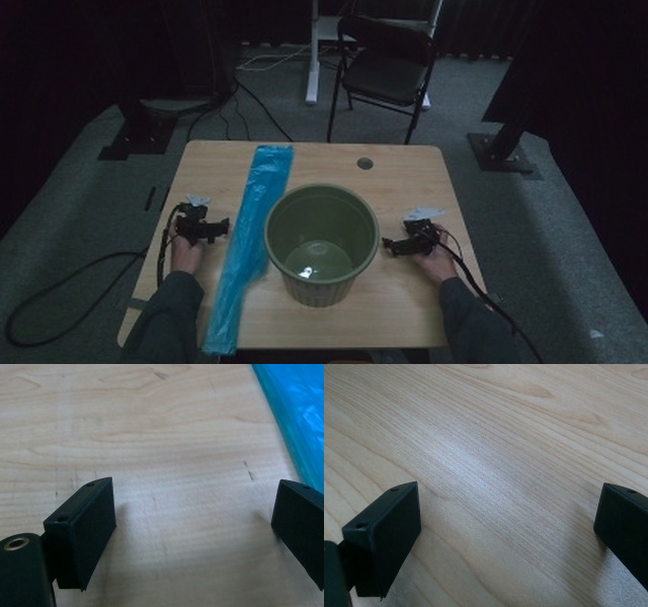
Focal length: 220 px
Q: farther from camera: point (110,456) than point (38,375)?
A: no
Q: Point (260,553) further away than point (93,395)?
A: no
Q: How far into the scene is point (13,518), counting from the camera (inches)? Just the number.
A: 4.3
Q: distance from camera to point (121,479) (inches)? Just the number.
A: 4.5
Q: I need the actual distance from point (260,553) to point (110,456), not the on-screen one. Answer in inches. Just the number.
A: 3.5
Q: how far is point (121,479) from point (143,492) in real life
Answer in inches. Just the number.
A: 0.6
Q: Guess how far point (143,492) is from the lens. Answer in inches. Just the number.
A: 4.3
